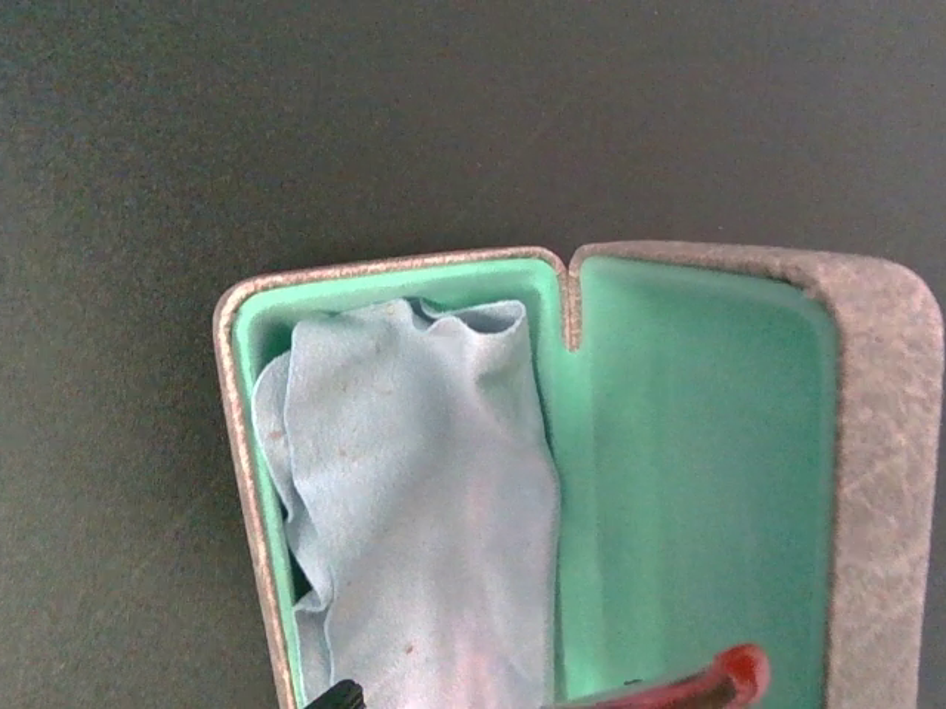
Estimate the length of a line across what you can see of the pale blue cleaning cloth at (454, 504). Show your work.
Actual size ~ 5.3 cm
Edge pixels: (288, 536), (557, 486)
Apparent size = sqrt((557 - 288)**2 + (536 - 486)**2) = 274 px
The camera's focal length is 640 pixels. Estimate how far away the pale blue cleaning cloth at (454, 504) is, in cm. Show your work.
Depth = focal length * actual size / apparent size = 640 * 5.3 / 274 = 12.4 cm
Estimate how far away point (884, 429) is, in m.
0.068
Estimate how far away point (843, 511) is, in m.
0.069
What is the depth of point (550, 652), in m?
0.134
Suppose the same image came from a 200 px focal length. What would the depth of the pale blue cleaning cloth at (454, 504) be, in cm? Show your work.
Depth = focal length * actual size / apparent size = 200 * 5.3 / 274 = 3.9 cm
